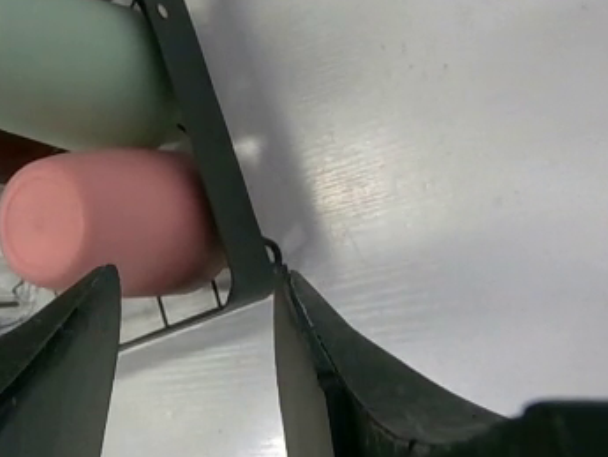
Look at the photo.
Is it the point at x=395, y=6 or the point at x=44, y=83 that's farther from the camera?
[1] the point at x=395, y=6
[2] the point at x=44, y=83
1
How far would I have to move to get from the point at x=251, y=133 to the point at x=395, y=6 in a straight line?
[1] 10.1 cm
[2] 20.4 cm
[3] 41.3 cm
1
Please give distance of the point at x=14, y=180 from the point at x=476, y=233.
[1] 21.4 cm
[2] 100.3 cm
[3] 46.4 cm
[4] 216.8 cm
1
